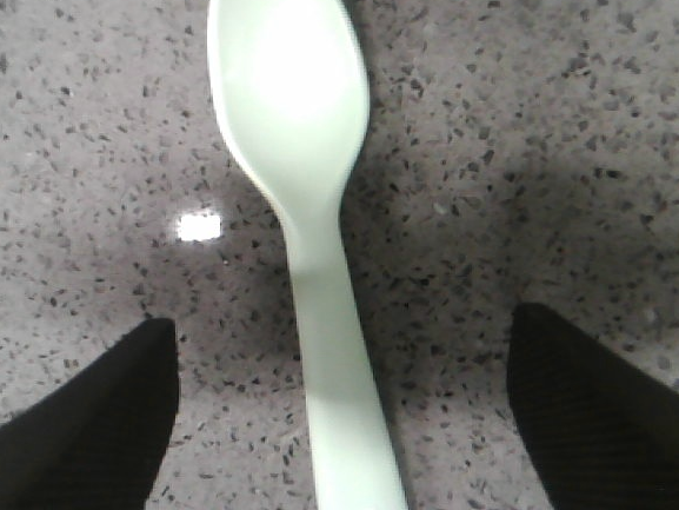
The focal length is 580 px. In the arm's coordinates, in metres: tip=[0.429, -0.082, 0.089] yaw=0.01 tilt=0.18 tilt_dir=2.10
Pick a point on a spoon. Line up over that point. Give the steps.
Spoon: pixel (285, 57)
Going straight down, the gripper lands at: (345, 331)
Error right in the picture ≈ -0.012 m
Error up in the picture ≈ 0.059 m
Picture right, in the arm's axes = (cos(yaw), sin(yaw)) = (cos(0.01), sin(0.01)) = (1.000, 0.010)
Picture up, in the arm's axes = (-sin(yaw), cos(yaw)) = (-0.010, 1.000)
Move = error right × picture right + error up × picture up = -0.012 × (1.000, 0.010) + 0.059 × (-0.010, 1.000) = (-0.013, 0.059) m
New position = tip + move = (0.429, -0.082) + (-0.013, 0.059) = (0.416, -0.023) m
Length of the move = √((-0.013)² + 0.059²) = 0.060 m
Lined up before the move (within 0.02 m)? 0.060 ≥ 0.02, so no
